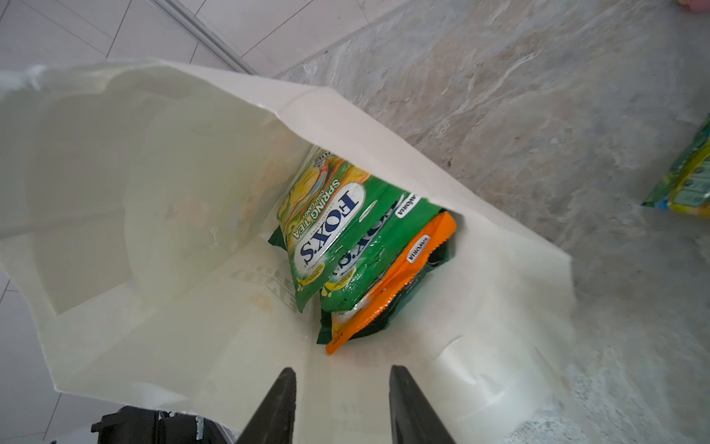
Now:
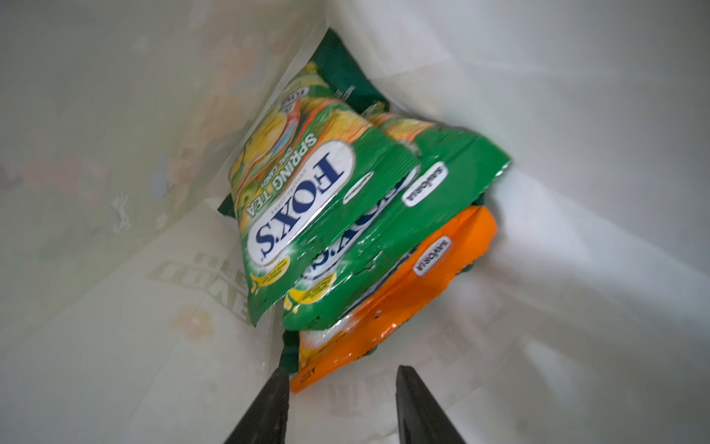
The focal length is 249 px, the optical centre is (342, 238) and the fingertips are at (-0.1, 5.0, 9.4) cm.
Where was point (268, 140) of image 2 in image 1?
[307, 186]
